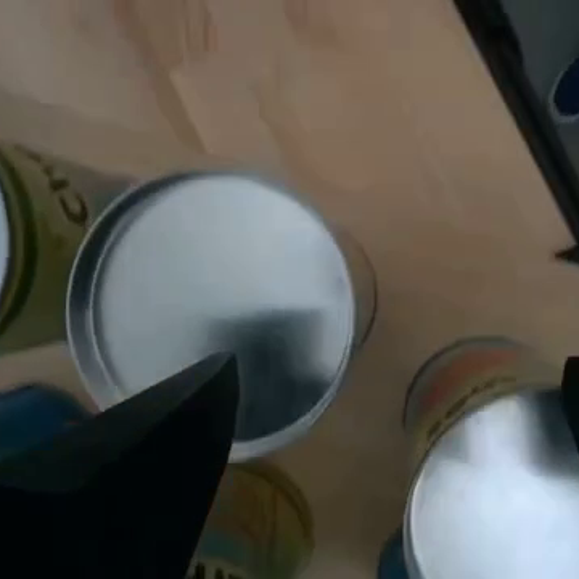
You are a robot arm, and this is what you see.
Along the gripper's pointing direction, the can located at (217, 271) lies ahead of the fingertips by 1.8 cm.
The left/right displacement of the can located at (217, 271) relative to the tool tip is 4.4 cm to the left.
